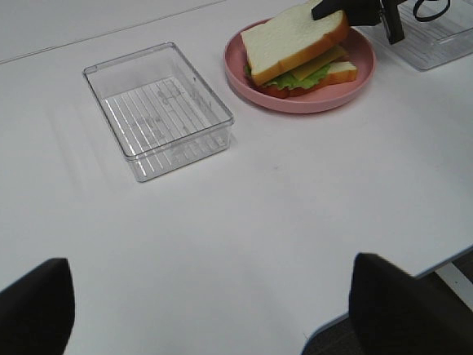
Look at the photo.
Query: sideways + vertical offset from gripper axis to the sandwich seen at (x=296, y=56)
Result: Right 11.5 centimetres, up 3.5 centimetres
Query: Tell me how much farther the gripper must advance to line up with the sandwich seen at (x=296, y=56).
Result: Roughly 43.1 centimetres
